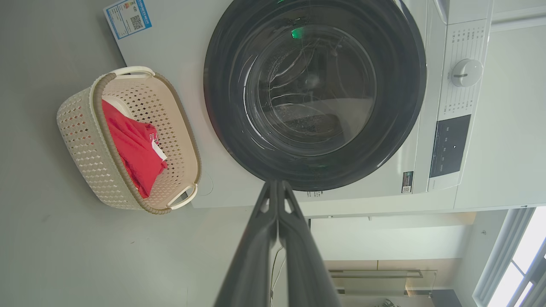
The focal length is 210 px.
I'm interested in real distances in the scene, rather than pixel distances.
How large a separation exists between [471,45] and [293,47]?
0.346m

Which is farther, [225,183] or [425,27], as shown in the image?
[225,183]

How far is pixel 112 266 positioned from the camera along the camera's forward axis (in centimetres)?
46.7

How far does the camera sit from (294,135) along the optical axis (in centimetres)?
54.8

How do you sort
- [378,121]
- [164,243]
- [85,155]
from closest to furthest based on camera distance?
[85,155] < [378,121] < [164,243]

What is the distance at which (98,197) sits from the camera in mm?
414

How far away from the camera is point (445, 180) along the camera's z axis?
20.40 inches

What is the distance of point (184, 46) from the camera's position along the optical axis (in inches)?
18.12

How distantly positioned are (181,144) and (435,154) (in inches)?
24.78

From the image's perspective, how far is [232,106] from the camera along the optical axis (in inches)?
19.30

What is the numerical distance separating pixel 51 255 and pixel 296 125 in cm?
55.3

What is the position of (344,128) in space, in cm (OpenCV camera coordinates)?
(17.4, -8.5, 52.1)

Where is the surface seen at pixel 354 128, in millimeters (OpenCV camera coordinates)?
(197, -85, 512)

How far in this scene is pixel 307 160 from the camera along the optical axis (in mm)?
550

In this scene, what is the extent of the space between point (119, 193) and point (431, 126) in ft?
2.179

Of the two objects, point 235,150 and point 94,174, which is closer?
point 94,174

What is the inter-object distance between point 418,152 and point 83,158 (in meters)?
0.698

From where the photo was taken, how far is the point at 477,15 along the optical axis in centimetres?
35.6

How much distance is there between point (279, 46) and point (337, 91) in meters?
0.166

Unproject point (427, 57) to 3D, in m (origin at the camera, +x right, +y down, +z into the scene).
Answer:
(0.302, -0.208, 0.401)

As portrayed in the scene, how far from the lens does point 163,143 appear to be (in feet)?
1.744

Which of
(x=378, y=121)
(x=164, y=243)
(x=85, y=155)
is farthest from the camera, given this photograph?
(x=164, y=243)
